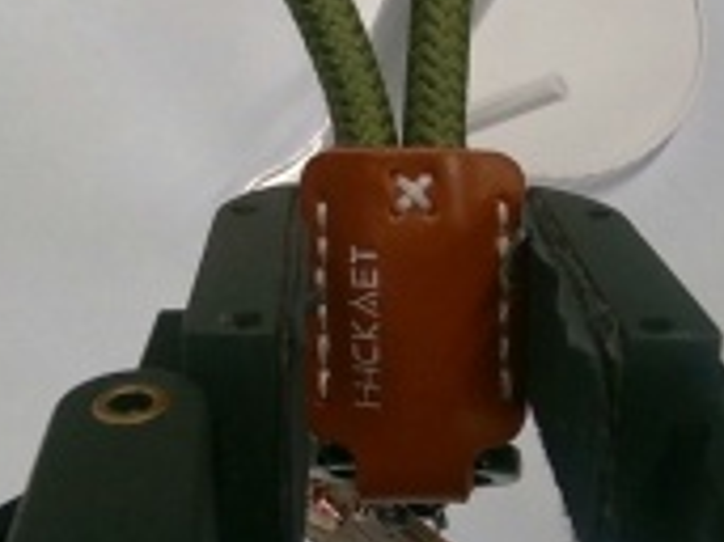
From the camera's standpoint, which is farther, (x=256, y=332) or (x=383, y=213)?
(x=383, y=213)

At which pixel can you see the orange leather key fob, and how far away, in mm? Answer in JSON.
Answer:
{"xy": [408, 315], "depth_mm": 97}

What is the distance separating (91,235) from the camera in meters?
0.310

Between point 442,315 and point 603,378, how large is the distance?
0.073 feet

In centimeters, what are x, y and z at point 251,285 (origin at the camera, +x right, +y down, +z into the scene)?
(-1.0, 0.1, 8.5)

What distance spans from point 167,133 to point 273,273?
0.831 ft

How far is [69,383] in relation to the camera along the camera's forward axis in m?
0.293

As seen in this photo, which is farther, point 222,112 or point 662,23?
point 662,23

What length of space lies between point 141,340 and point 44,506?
24.5 centimetres

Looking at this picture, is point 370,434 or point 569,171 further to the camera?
point 569,171

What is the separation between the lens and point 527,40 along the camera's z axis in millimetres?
365

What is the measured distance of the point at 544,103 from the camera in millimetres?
357

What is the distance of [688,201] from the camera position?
1.226 feet

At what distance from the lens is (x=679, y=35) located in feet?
1.258

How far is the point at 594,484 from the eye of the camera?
81mm

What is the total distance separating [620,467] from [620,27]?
0.331 m

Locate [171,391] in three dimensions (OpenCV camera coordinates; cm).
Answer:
(-1.6, 1.0, 7.6)

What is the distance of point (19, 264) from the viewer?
30.0 cm
